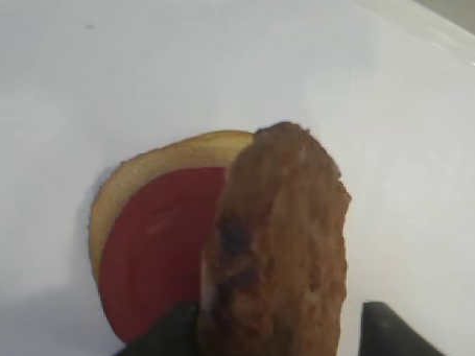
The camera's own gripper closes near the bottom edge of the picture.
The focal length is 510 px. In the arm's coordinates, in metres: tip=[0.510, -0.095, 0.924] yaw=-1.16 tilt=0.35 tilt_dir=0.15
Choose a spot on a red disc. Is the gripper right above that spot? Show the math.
Red disc: at (157, 261)
Where the gripper would land: (282, 339)
Offset right in the image ≈ -0.038 m
Offset up in the image ≈ 0.012 m
Image right, in the arm's axes = (cos(yaw), sin(yaw)) = (cos(-1.16), sin(-1.16)) = (0.399, -0.917)
Image up, in the arm's axes = (-sin(yaw), cos(yaw)) = (0.917, 0.399)
Move = offset right × image right + offset up × image up = -0.038 × (0.399, -0.917) + 0.012 × (0.917, 0.399) = (-0.004, 0.040) m
Target = tip + move = (0.510, -0.095) + (-0.004, 0.040) = (0.506, -0.055) m
Length of the move = √((-0.004)² + 0.040²) = 0.040 m
Lined up (within 0.02 m)? 0.040 ≥ 0.02, so no
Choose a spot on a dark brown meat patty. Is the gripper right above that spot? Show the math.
Dark brown meat patty: at (276, 282)
Where the gripper would land: (282, 339)
Offset right in the image ≈ -0.003 m
Offset up in the image ≈ 0.016 m
Image right, in the arm's axes = (cos(yaw), sin(yaw)) = (cos(-1.16), sin(-1.16)) = (0.399, -0.917)
Image up, in the arm's axes = (-sin(yaw), cos(yaw)) = (0.917, 0.399)
Move = offset right × image right + offset up × image up = -0.003 × (0.399, -0.917) + 0.016 × (0.917, 0.399) = (0.013, 0.009) m
Target = tip + move = (0.510, -0.095) + (0.013, 0.009) = (0.523, -0.086) m
Length of the move = √(0.013² + 0.009²) = 0.016 m
Lined up (within 0.02 m)? 0.016 < 0.02, so yes
